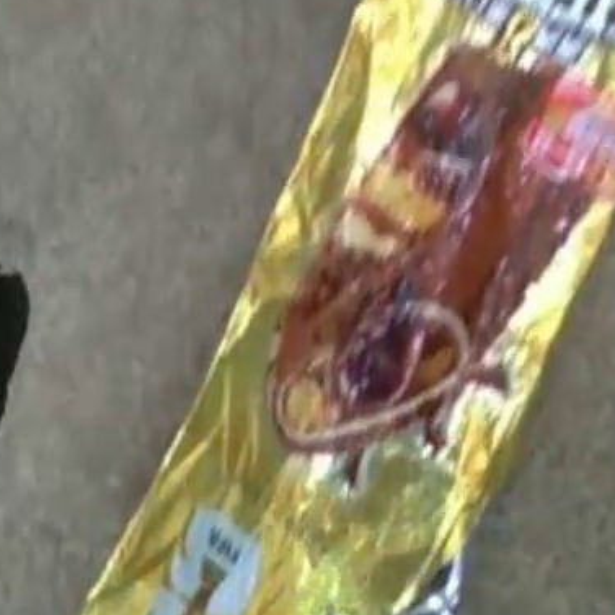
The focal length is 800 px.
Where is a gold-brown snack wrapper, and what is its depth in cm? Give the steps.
Pixel: (420, 273)
Endpoints: (269, 223), (549, 350)
Size in pixels = √((549 − 269)² + (350 − 223)²) = 307 px
Actual size ≈ 6.8 cm
Distance from the camera = focal length × actual size ÷ size in pixels = 800 × 6.8 ÷ 307 = 17.7 cm
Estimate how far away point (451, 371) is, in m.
0.179
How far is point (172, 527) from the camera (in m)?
0.174
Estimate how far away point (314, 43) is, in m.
0.203
